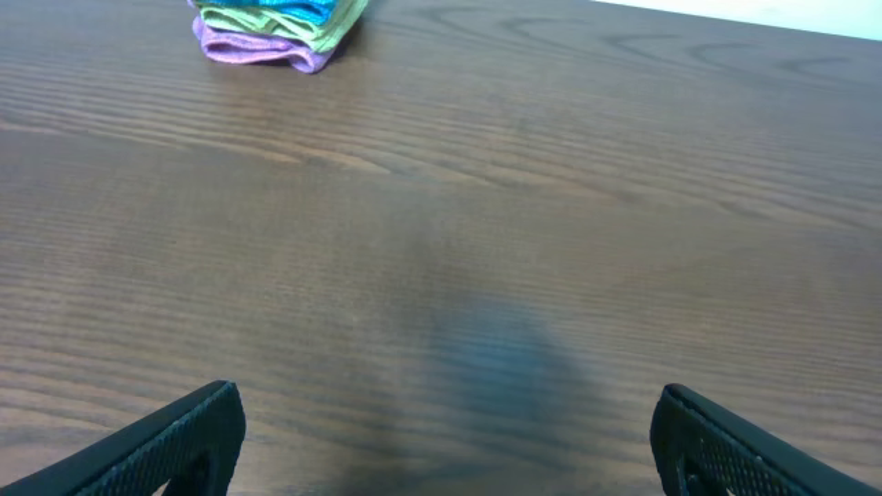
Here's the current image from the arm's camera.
How much should the hand move up or down, in its own frame, to line up with the green cloth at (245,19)?

Jog 8.0 cm up.

How much reach is still needed along the approach axis to get level with the green cloth?

About 31.2 cm along the axis.

How far does the green cloth sit to either side of the jaws?

My estimate is 15.3 cm to the left.

